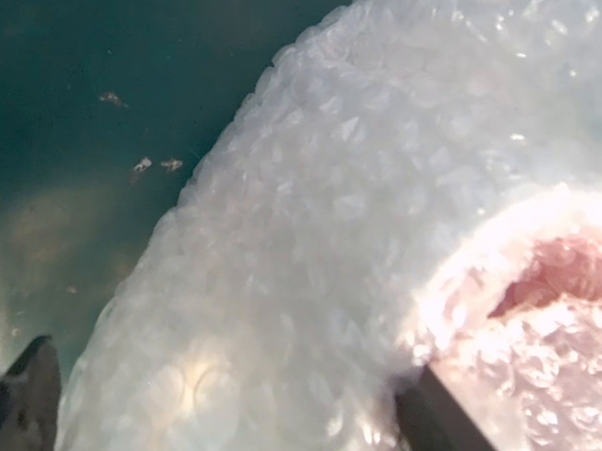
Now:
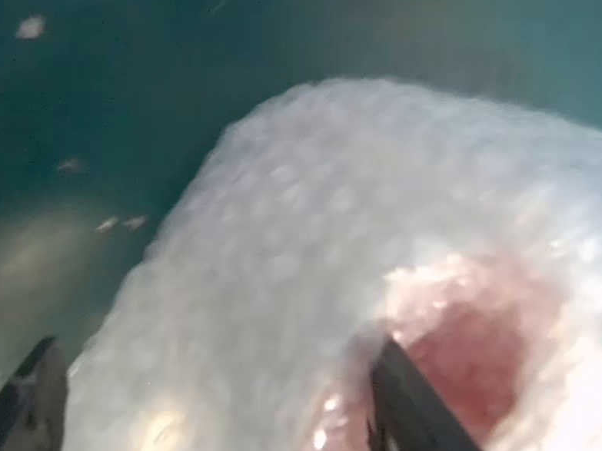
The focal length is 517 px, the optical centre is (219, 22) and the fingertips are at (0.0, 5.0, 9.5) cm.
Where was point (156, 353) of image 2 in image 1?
[196, 297]
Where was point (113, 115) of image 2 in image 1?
[157, 50]
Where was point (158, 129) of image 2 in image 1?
[202, 69]
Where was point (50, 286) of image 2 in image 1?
[79, 227]
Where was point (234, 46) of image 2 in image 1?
out of view
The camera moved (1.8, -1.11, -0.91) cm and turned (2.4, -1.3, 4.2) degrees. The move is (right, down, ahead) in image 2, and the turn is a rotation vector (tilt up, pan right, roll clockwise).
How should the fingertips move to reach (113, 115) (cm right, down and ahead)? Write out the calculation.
Match in image 1: (157, 50)
Lens distortion: small
With the camera's turn undone = (157, 50) rotated by (-2.4, 1.3, -4.2) degrees = (172, 76)
Parallax in x = 172 - 113 = 59 px
Pixels from centre = 172 - 219 = -47 px
Depth = (focal length × move right - pixels from centre × move ahead) / parallax = (517 × 1.8 - (-47) × (-0.91)) / 59 = (930.6 - 42.77) / 59 = 887.83 / 59 = 15.0 cm
Right of the camera = (x - centre x) × depth / focal length = (113 - 219) × 15.0 / 517 = -3.1 cm
Down from the camera = (y - centre y) × depth / focal length = (115 - 22) × 15.0 / 517 = 2.7 cm
Offset = (right, down, depth) - fingertips = (-3.1, 2.7, 15.0) - (0.0, 5.0, 9.5) = (-3.1, -2.3, 5.5) cm
Between the fingers? no
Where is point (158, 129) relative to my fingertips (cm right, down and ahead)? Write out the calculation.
Match in image 1: (202, 69)
Lens distortion: small
With the camera's turn undone = (202, 69) rotated by (-2.4, 1.3, -4.2) degrees = (218, 92)
Parallax in x = 218 - 158 = 60 px
Pixels from centre = 218 - 219 = -1 px
Depth = (focal length × move right - pixels from centre × move ahead) / parallax = (517 × 1.8 - (-1) × (-0.91)) / 60 = (930.6 - 0.91) / 60 = 929.69 / 60 = 15.5 cm
Right of the camera ≈ -1.8 cm
Down from the camera ≈ 3.0 cm
Offset = (right, down, depth) - fingertips = (-1.8, 3.0, 15.5) - (0.0, 5.0, 9.5) = (-1.8, -2.0, 6.0) cm
Between the fingers? no
